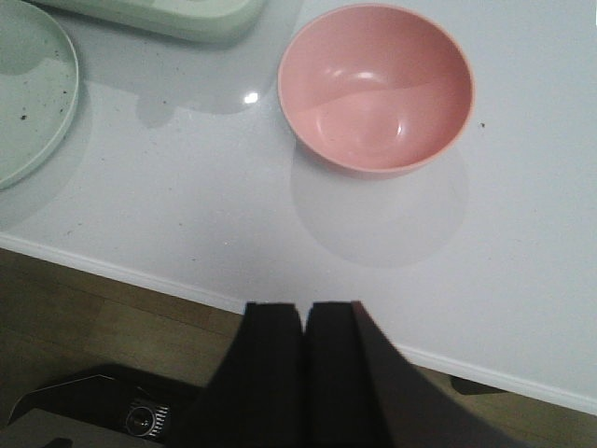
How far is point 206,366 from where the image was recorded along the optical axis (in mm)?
1029

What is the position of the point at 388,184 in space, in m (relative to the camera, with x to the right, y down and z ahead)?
(0.071, -0.022, 0.353)

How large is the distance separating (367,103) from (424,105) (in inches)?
1.70

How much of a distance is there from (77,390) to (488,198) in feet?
2.85

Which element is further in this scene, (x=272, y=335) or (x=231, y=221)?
(x=231, y=221)

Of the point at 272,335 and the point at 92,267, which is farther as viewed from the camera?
the point at 92,267

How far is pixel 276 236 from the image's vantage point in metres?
0.34

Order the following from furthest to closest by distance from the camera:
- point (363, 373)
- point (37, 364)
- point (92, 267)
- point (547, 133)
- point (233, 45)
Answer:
point (37, 364)
point (233, 45)
point (547, 133)
point (92, 267)
point (363, 373)

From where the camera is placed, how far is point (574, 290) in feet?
1.07

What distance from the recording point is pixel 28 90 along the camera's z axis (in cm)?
37.3

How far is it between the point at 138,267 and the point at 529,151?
0.31m

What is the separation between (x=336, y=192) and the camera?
35.1 cm

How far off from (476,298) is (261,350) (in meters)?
0.27

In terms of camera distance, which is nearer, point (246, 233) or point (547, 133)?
point (246, 233)

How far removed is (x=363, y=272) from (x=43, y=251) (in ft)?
0.76

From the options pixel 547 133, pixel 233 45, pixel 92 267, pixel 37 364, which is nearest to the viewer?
pixel 92 267

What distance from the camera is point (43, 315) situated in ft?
3.50

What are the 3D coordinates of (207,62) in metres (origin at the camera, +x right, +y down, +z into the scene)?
(-0.075, -0.128, 0.390)

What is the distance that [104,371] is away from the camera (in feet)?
3.31

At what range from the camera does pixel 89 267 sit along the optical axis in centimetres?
33.2

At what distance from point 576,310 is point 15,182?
41.7 centimetres

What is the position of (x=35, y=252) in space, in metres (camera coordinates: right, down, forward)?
(-0.188, 0.028, 0.335)

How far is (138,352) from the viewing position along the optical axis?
3.404 ft
